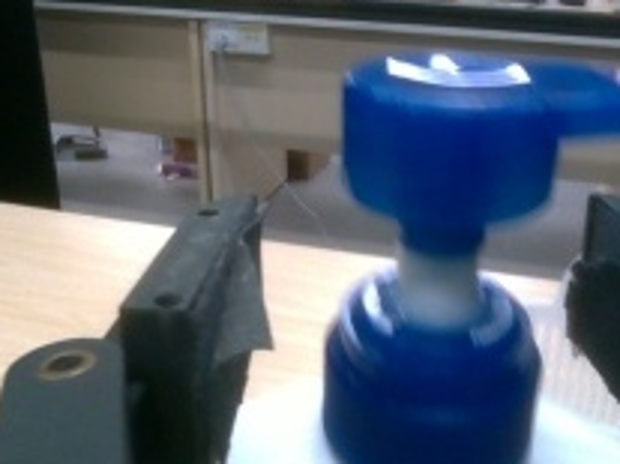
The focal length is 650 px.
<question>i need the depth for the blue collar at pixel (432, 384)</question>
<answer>8.1 centimeters.</answer>
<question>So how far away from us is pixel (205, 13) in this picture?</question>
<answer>120.2 centimeters.</answer>
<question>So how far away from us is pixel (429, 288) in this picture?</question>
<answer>8.4 centimeters.</answer>
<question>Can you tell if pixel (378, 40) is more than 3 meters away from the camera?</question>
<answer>Nope.</answer>
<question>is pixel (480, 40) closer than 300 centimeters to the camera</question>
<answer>Yep.</answer>
